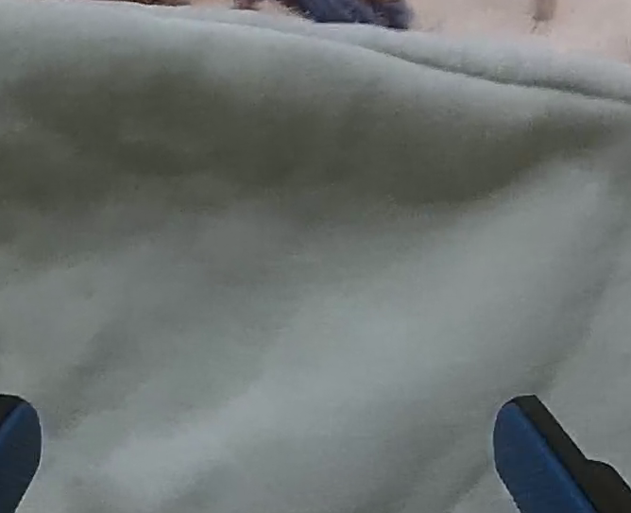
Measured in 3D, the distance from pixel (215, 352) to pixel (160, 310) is 1.7 centimeters.
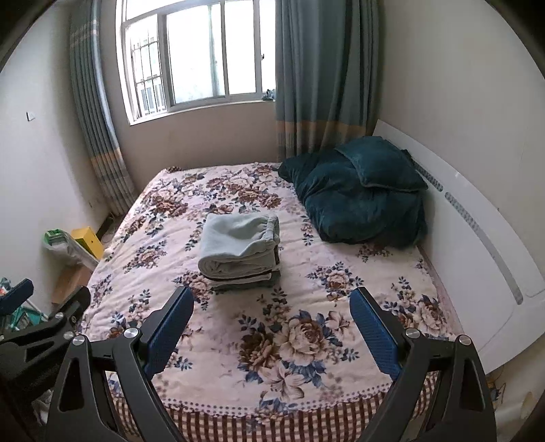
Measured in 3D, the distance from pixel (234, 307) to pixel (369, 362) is 54.0 centimeters.
